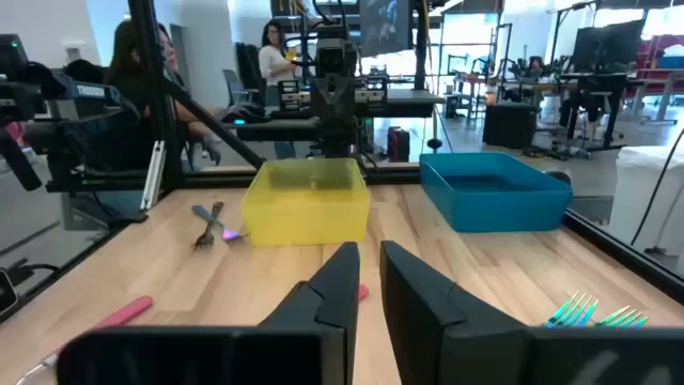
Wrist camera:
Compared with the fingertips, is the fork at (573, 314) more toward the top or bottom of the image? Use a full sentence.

The fork at (573, 314) is nearer the bottom of the image than the fingertips.

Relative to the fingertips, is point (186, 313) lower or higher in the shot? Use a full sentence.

Point (186, 313) is lower in the shot.

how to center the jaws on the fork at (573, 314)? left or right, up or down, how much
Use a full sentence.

For the TCP to aim directly at the fork at (573, 314), the required in-plane correction is 8.9 inches to the right and 7.1 inches down.

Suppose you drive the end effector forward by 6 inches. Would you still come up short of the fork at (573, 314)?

Yes.

